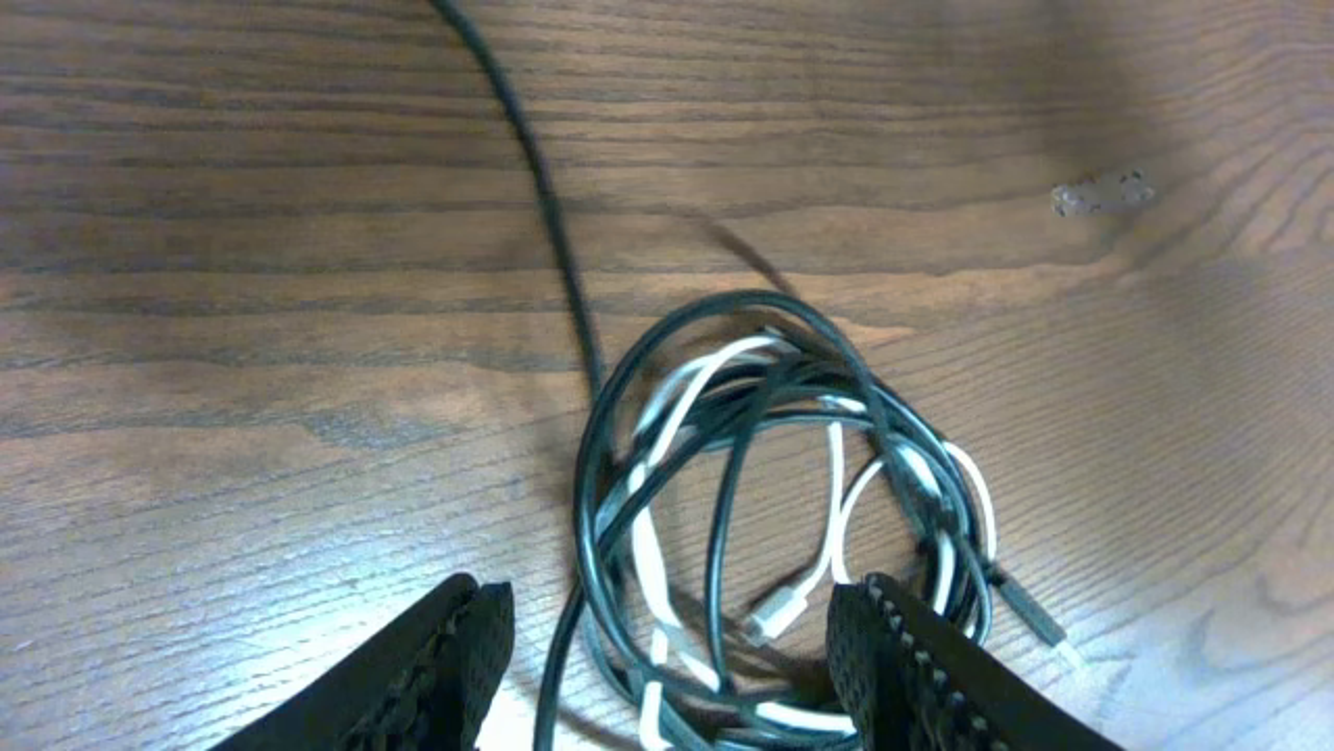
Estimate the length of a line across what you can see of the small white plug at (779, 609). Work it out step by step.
Real size ≈ 2.4 cm
Opposite edges: (748, 640), (797, 592)
Size in the image = √((797 - 748)² + (640 - 592)²) = 69 px
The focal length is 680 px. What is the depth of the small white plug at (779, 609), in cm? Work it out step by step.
Depth = focal length · real size / size in the image = 680 · 2.4 / 69 = 23.7 cm
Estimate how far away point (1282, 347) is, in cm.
40.3
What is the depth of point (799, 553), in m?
0.24
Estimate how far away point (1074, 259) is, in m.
0.31
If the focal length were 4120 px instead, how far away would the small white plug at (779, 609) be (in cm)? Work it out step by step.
Depth = focal length · real size / size in the image = 4120 · 2.4 / 69 = 143.3 cm
